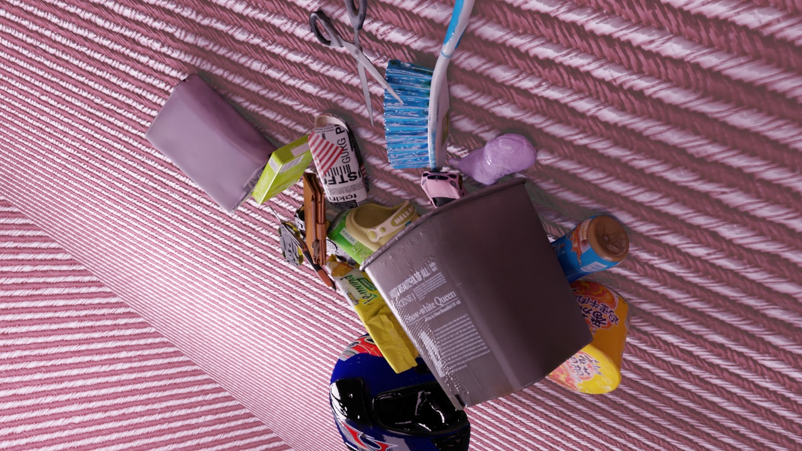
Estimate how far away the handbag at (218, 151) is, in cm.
97.3
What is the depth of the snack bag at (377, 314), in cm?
107.4
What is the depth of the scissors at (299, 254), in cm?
104.8
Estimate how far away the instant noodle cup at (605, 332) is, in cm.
81.5
